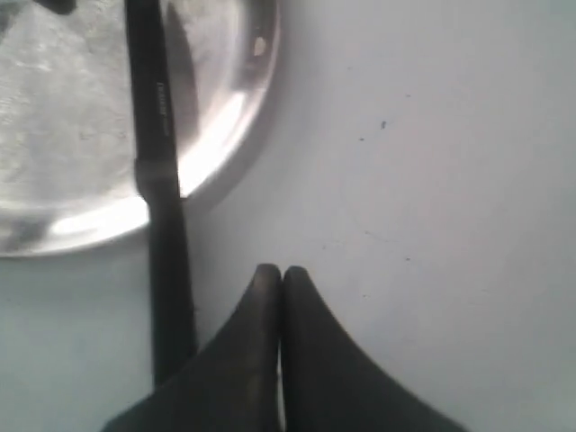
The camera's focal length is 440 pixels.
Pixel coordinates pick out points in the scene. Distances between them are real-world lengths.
The distance separating the spot at pixel <214, 196> and the spot at pixel <171, 36> is roughly 93 mm.
Relative to the camera, the spot at pixel <524, 219> sits at a depth of 257 mm.
The straight-line distance between the spot at pixel <334, 167> and the spot at pixel <38, 157> is 158 mm.
The distance from the camera to the spot at pixel <220, 115> comes out to 245 mm.
The spot at pixel <214, 196> is at a depth of 243 mm.
